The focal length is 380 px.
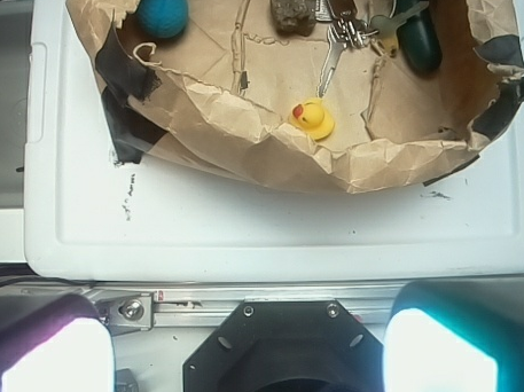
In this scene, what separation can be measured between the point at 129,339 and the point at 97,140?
15.6 cm

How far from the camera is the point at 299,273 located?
28.7cm

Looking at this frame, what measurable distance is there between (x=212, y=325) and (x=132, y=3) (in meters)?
0.224

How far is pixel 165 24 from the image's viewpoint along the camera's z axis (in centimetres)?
26.3

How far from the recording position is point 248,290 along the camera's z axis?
287 mm

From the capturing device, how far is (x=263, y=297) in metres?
0.286

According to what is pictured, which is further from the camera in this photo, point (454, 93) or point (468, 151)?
point (454, 93)

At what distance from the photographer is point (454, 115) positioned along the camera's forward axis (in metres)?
0.284

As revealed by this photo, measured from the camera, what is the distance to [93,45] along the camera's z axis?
0.602 feet

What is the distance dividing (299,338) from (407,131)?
17.3 cm

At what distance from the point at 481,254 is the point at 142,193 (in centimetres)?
26.4

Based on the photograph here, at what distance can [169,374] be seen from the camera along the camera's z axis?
0.282 m

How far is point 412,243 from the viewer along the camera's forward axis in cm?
29.1

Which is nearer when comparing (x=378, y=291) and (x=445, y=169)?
(x=445, y=169)

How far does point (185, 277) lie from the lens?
0.285m

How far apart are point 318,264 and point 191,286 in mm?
97

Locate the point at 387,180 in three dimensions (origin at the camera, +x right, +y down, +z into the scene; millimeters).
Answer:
(60, -7, 186)

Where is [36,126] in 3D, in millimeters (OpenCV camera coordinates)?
(-180, -55, 285)

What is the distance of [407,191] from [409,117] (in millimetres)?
57

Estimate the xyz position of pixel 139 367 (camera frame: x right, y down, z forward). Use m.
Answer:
(-0.093, 0.131, 0.282)

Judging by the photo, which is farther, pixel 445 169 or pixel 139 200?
pixel 139 200
